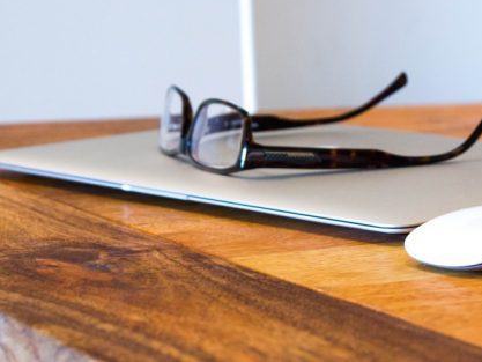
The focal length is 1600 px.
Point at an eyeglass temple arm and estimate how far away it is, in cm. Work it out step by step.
Pixel: (356, 154)
Edge pixels: (245, 165), (479, 138)
Size in pixels = sqrt((479 - 245)^2 + (165 - 138)^2) = 236 px
True size ≈ 11.6 cm
Depth = focal length * true size / size in pixels = 1600 * 11.6 / 236 = 78.6 cm
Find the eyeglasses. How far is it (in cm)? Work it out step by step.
Pixel: (242, 152)
Edge pixels: (161, 133), (473, 142)
Size in pixels = sqrt((473 - 161)^2 + (142 - 133)^2) = 312 px
True size ≈ 16.1 cm
Depth = focal length * true size / size in pixels = 1600 * 16.1 / 312 = 82.6 cm
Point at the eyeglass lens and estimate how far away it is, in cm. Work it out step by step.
Pixel: (217, 135)
Edge pixels: (215, 167), (220, 103)
Size in pixels = sqrt((220 - 215)^2 + (167 - 103)^2) = 64 px
True size ≈ 3.3 cm
Depth = focal length * true size / size in pixels = 1600 * 3.3 / 64 = 82.5 cm
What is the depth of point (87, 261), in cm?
66.9
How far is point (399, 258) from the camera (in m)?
0.67
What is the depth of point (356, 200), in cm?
72.6
